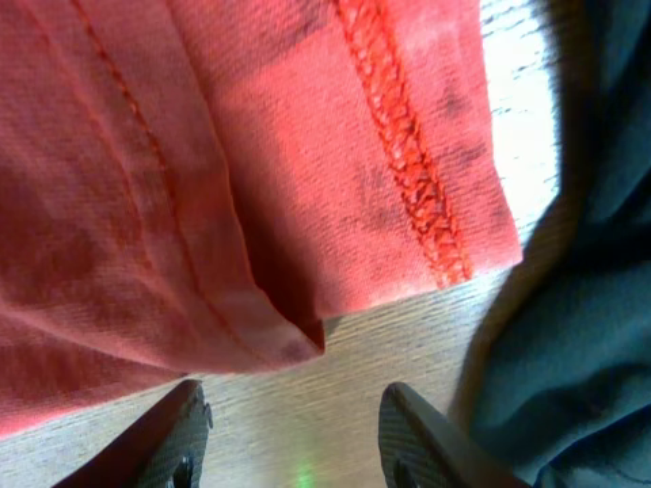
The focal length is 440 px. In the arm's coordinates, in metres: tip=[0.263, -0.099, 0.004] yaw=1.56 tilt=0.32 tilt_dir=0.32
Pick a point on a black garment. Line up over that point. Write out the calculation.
Black garment: pixel (604, 401)
Spot straight below the gripper: (285, 350)
Gap right in the picture ≈ 0.075 m
Gap up in the picture ≈ -0.009 m
Picture right, in the arm's axes = (cos(yaw), sin(yaw)) = (cos(1.56), sin(1.56)) = (0.011, 1.000)
Picture up, in the arm's axes = (-sin(yaw), cos(yaw)) = (-1.000, 0.011)
Move = gap right × picture right + gap up × picture up = 0.075 × (0.011, 1.000) + (-0.009) × (-1.000, 0.011) = (0.010, 0.075) m
Target = tip + move = (0.263, -0.099) + (0.010, 0.075) = (0.273, -0.024) m
Distance to move = √(0.010² + 0.075²) = 0.076 m
Lined up before moving (within 0.02 m)? 0.076 ≥ 0.02, so no
